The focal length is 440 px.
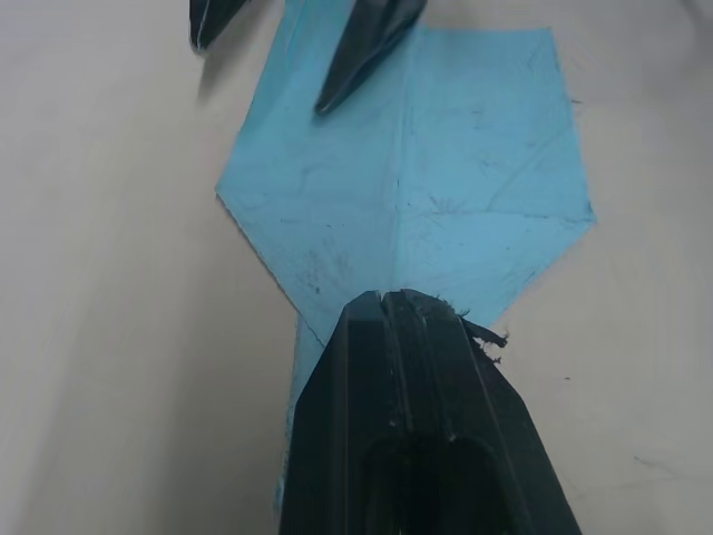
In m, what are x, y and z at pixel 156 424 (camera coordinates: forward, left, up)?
(0.094, 0.043, -0.034)

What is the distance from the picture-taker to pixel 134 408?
0.096 meters

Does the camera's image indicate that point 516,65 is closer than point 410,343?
No

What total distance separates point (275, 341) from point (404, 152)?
0.198 feet

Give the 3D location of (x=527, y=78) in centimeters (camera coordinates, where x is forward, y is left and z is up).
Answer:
(13.1, -5.1, 5.7)

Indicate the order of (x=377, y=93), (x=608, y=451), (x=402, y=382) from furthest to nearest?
(x=377, y=93), (x=608, y=451), (x=402, y=382)

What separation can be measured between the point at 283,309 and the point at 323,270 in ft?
0.044

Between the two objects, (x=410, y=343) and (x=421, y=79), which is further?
(x=421, y=79)

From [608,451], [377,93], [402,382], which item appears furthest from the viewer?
[377,93]

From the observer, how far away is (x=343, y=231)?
0.360 ft

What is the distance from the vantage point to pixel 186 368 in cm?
9.9

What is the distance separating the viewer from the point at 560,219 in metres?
0.108

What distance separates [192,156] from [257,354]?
63mm

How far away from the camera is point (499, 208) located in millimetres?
115

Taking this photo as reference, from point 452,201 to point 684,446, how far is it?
0.239 ft

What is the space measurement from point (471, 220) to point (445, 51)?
6.0 centimetres

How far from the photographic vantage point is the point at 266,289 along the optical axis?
10.5 centimetres

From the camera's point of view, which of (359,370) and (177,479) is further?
(177,479)

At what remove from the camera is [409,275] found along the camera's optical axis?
0.103 m

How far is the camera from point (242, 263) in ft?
0.356

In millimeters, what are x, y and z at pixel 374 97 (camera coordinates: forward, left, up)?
(127, -5, 49)

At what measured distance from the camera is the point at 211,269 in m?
0.109
